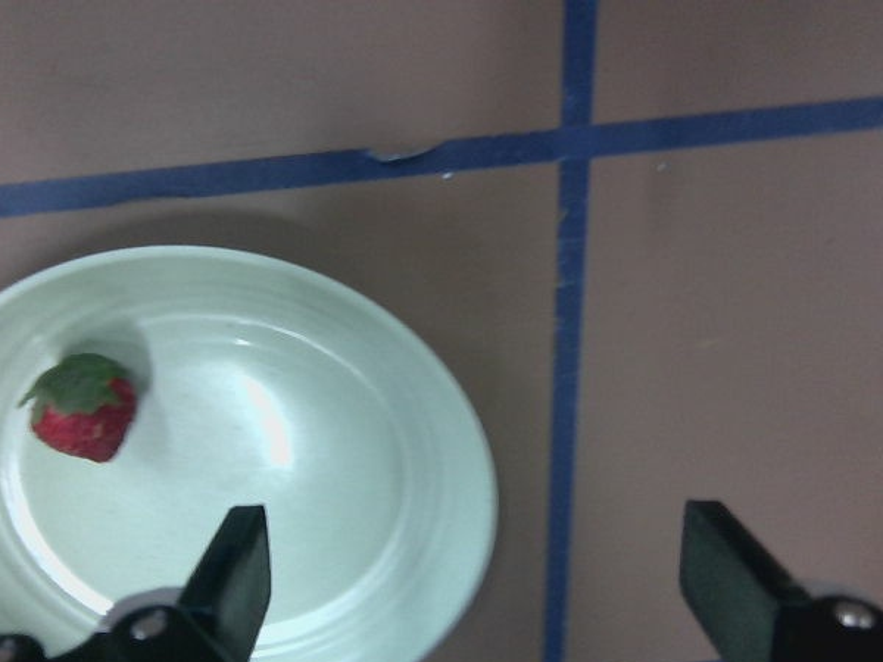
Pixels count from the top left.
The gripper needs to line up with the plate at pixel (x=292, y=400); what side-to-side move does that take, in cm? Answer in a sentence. In the left-right direction, the plate at pixel (x=292, y=400) is displaced from the claw by 5.8 cm to the left.
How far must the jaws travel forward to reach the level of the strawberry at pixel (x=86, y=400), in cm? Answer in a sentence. The gripper's remaining advance to be level with the strawberry at pixel (x=86, y=400) is 4.9 cm.
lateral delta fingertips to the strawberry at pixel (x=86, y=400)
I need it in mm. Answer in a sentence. I need to move sideways to line up with the strawberry at pixel (x=86, y=400), and the move is 115 mm to the left.
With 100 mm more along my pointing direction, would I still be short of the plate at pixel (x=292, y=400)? No
